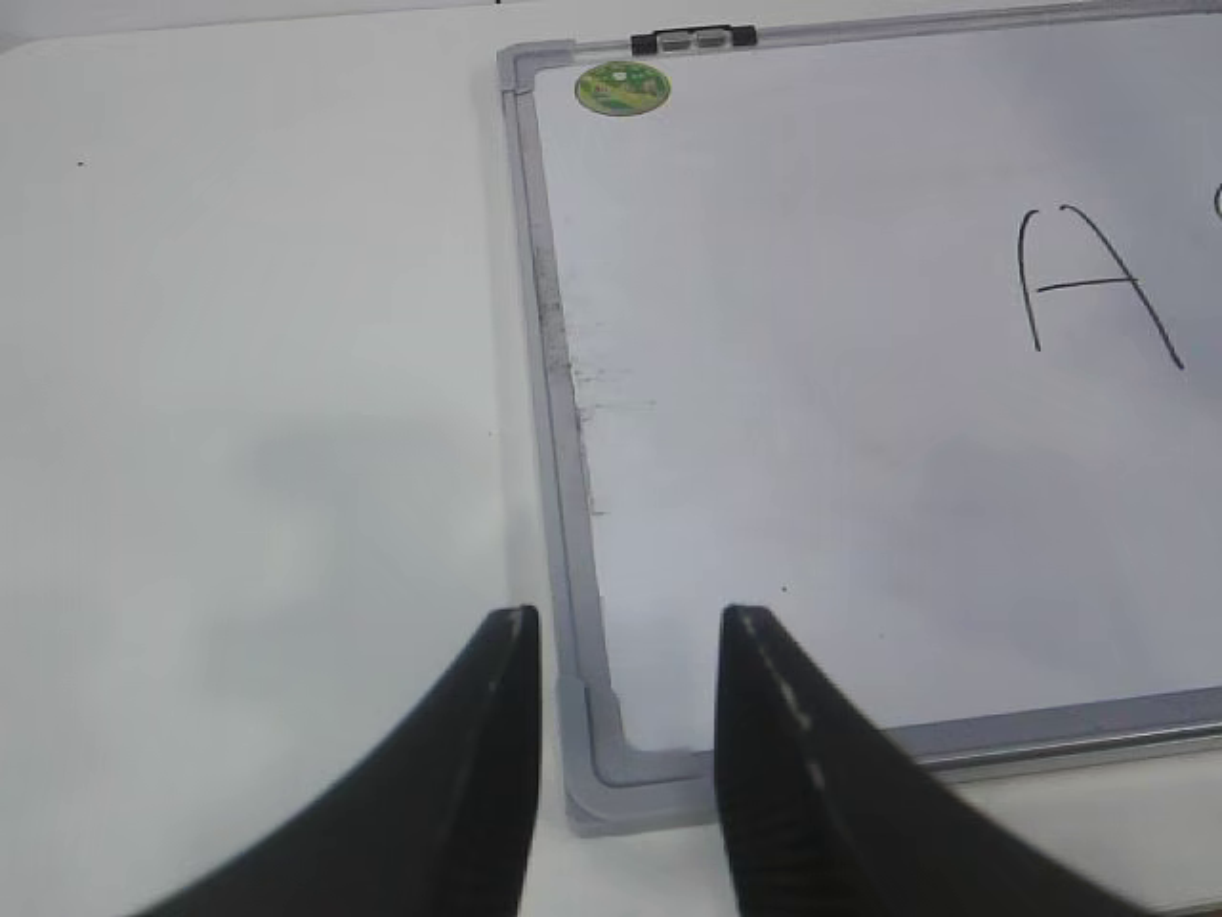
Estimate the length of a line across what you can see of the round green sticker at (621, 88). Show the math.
Real size ≈ 5.3 cm
Opposite edges: (577, 88), (669, 88)
Size in pixels = 669 - 577 = 92 px
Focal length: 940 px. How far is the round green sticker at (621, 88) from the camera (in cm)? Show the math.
Distance from the camera = focal length * real size / size in pixels = 940 * 5.3 / 92 = 54.2 cm
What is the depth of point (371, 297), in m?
0.450
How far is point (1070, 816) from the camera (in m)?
0.301
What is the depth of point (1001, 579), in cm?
34.3
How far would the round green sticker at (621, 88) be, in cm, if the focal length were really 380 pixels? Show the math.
Distance from the camera = focal length * real size / size in pixels = 380 * 5.3 / 92 = 21.9 cm
